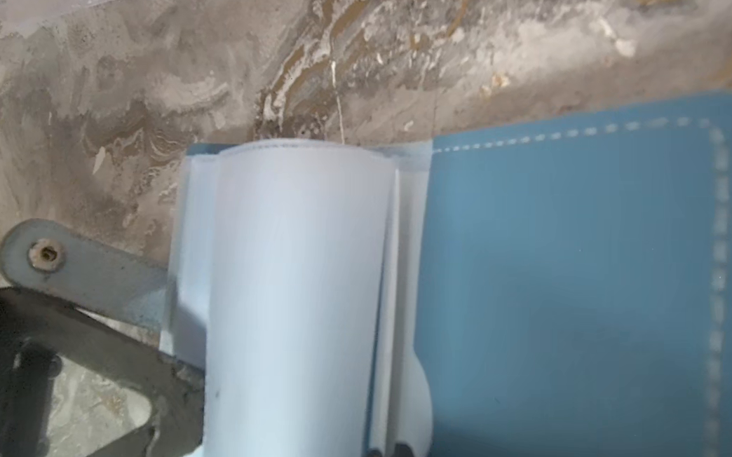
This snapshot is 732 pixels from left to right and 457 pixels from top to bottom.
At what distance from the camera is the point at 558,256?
0.092m

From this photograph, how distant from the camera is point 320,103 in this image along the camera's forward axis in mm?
136

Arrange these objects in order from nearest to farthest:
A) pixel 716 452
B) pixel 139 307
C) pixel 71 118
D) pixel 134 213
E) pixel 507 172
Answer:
pixel 716 452
pixel 507 172
pixel 139 307
pixel 134 213
pixel 71 118

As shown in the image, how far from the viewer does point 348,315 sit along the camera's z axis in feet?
0.360

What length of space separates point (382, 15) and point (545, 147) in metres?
0.058

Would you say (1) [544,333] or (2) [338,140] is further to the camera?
(2) [338,140]

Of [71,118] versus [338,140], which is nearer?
[338,140]

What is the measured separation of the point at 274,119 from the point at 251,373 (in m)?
0.071

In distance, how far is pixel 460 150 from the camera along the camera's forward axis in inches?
4.23

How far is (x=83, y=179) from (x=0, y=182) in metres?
0.102

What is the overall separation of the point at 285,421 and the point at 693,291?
0.088 m

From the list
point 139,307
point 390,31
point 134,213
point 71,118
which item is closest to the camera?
point 390,31

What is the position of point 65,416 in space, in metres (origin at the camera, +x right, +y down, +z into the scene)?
(-0.127, 0.074, 0.210)

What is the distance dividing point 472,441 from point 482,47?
0.082 m

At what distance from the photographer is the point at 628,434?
83 mm

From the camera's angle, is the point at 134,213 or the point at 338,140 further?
the point at 134,213

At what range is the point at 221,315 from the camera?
0.123m

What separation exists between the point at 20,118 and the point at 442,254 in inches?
10.77

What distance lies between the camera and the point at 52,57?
251 mm

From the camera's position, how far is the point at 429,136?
0.372 ft

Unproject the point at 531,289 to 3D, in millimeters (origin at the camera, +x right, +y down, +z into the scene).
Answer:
(34, 11, 95)

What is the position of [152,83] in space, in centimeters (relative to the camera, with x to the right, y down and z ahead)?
(-8.5, -5.5, 19.0)

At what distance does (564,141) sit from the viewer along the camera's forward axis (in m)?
0.094
